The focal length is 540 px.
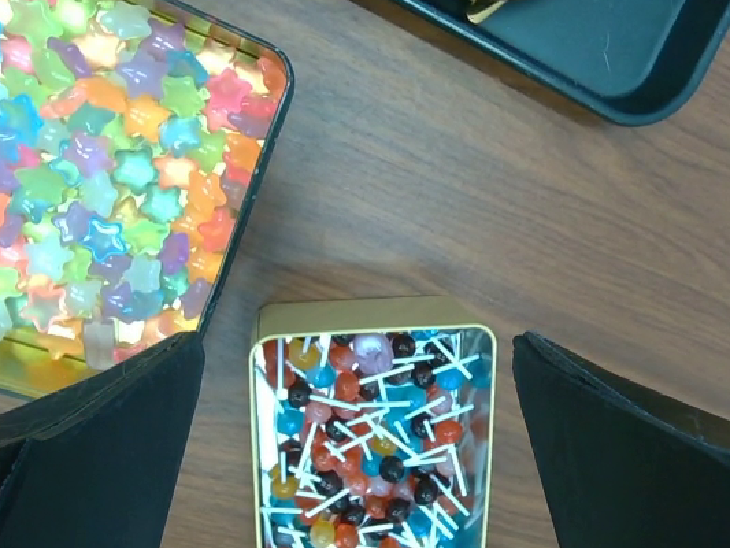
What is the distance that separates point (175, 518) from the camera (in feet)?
0.985

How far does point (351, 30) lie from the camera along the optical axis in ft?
0.854

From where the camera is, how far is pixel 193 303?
0.262 meters

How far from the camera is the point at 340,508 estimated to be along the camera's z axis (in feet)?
0.970

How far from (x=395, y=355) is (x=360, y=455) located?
59 mm

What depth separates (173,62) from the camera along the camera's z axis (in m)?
0.236

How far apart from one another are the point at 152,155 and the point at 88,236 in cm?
4.8

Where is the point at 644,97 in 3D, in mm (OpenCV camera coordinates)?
(147, -92, 282)

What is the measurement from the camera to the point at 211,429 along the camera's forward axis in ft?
0.959

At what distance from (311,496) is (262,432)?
0.045 meters

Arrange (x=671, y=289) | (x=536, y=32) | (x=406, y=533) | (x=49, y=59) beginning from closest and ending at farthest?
(x=49, y=59) < (x=536, y=32) < (x=406, y=533) < (x=671, y=289)

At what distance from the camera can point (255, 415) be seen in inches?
9.87

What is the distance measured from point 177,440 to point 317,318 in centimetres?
13.2

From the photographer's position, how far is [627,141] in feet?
0.979

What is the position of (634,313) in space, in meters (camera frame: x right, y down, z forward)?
(0.162, 0.024, 0.324)

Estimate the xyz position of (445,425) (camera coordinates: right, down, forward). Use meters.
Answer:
(0.044, 0.083, 0.294)

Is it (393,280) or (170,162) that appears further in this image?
(393,280)

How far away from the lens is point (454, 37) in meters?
0.270

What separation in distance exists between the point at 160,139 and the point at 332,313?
11.4cm

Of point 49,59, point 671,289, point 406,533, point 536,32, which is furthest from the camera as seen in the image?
point 671,289

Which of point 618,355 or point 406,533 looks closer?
point 406,533

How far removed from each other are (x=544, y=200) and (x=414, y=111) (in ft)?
0.289
